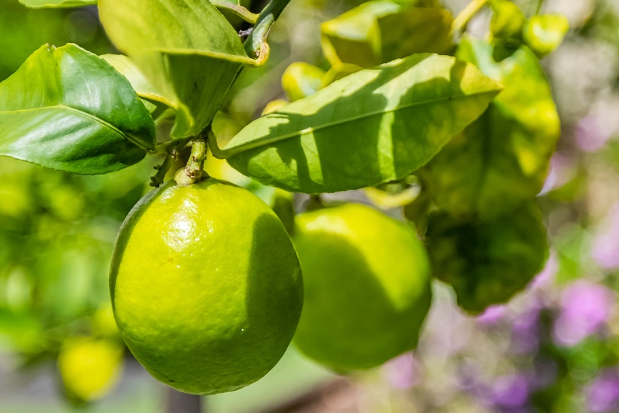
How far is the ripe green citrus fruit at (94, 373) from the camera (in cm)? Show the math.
Edges: (89, 335), (89, 402)
Real size ≈ 7.6 cm
Size in pixels = 402 − 335 = 67 px
Focal length ≈ 1030 px
Depth = focal length × real size / size in pixels = 1030 × 7.6 / 67 = 116.8 cm
